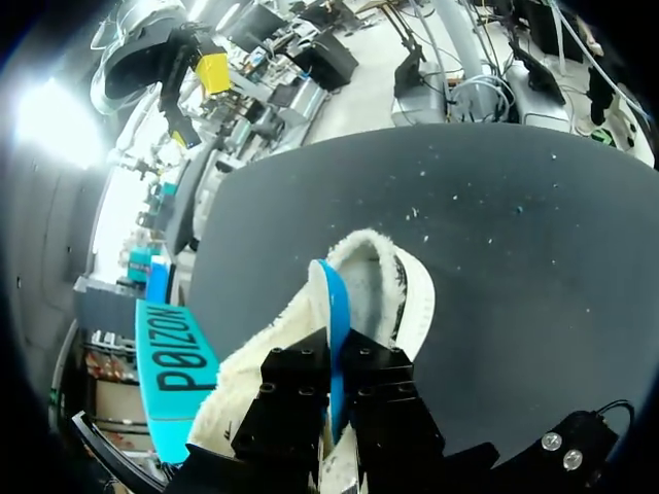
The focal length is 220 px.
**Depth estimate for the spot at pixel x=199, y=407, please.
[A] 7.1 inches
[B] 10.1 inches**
A

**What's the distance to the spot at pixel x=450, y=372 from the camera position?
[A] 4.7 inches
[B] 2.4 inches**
A

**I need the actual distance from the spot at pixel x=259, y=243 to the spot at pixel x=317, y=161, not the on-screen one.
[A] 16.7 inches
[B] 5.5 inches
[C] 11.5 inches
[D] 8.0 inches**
B

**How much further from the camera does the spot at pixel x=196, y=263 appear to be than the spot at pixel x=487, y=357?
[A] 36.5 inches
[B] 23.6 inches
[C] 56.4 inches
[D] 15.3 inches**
D

